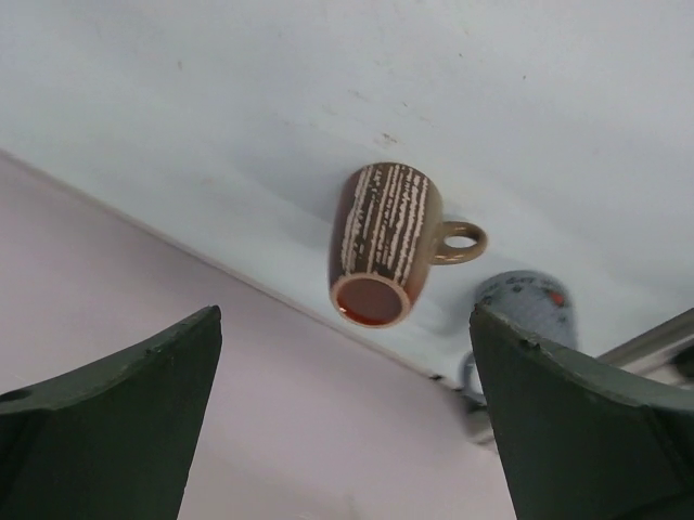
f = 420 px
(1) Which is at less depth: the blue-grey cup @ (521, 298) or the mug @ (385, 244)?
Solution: mug
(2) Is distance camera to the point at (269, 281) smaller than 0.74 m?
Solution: Yes.
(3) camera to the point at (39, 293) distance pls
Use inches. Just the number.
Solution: 13.1
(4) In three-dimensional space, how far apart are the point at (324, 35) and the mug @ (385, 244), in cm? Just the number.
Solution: 11.2
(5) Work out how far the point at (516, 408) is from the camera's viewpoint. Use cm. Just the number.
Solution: 10.7
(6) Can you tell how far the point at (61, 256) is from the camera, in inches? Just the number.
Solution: 14.0
